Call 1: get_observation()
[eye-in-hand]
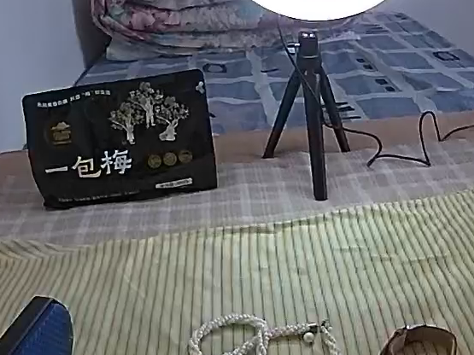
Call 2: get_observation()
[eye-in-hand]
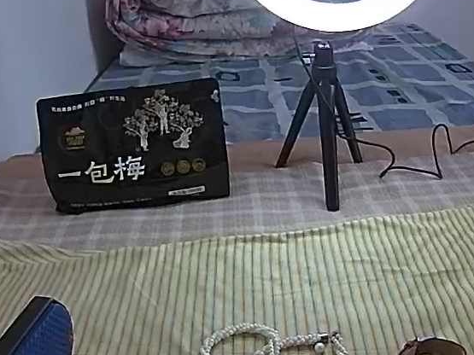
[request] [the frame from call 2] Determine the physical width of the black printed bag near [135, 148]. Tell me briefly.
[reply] 14.7cm, roughly.
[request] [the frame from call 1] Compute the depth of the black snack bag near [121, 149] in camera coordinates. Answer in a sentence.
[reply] It's roughly 62.6cm from the lens.
